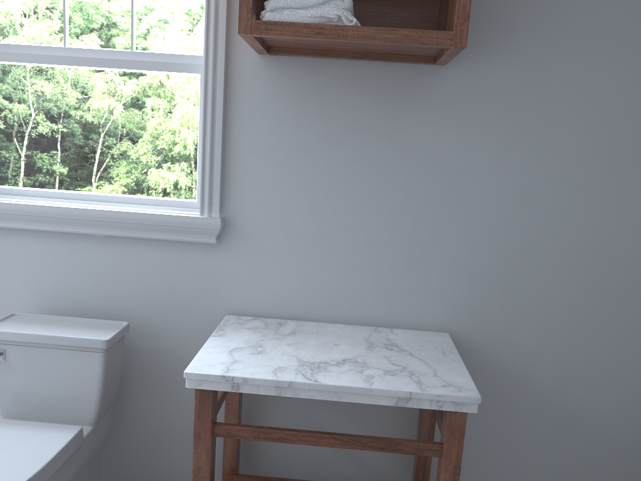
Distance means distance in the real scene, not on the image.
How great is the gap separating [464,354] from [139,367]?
1244mm

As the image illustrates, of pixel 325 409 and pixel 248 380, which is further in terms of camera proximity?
pixel 325 409

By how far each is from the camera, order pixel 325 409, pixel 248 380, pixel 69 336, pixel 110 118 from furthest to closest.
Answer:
pixel 110 118 > pixel 325 409 > pixel 69 336 > pixel 248 380

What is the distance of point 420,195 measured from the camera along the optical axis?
1.98m

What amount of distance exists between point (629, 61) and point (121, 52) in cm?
177

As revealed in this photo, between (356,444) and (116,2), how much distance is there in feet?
47.4

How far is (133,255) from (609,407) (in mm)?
1868

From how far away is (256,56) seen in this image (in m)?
1.93

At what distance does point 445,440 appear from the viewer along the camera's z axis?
1570mm

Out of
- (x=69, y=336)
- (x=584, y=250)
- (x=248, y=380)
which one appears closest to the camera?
(x=248, y=380)

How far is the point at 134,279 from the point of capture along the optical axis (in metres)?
2.09

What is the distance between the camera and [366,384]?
1.55 m

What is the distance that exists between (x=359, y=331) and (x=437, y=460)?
628 millimetres

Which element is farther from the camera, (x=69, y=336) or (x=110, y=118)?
(x=110, y=118)

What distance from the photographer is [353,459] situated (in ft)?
7.10

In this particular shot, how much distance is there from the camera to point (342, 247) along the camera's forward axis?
2029 mm

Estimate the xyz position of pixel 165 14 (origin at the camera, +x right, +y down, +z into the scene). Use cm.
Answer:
(-386, -562, 1382)

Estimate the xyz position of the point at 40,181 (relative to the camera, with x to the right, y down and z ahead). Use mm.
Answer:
(-6570, -1373, 13020)

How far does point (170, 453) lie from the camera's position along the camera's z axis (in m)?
2.21

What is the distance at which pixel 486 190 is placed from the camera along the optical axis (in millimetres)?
1965

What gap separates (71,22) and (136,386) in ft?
44.5

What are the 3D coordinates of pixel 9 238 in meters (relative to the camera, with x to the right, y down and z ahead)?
(-1.18, -0.01, 2.09)
